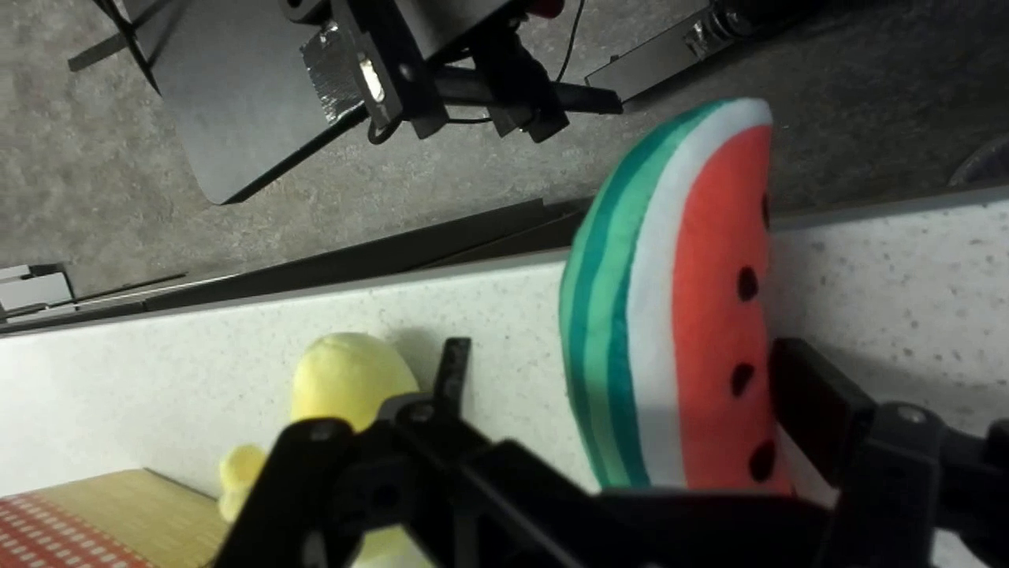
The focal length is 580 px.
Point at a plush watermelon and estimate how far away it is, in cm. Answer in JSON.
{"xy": [664, 334], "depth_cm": 12.5}
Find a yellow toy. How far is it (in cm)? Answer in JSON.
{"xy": [351, 371], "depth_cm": 20.2}
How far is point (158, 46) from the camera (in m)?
0.347
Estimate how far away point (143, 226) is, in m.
2.091
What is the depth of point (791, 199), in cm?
90.0
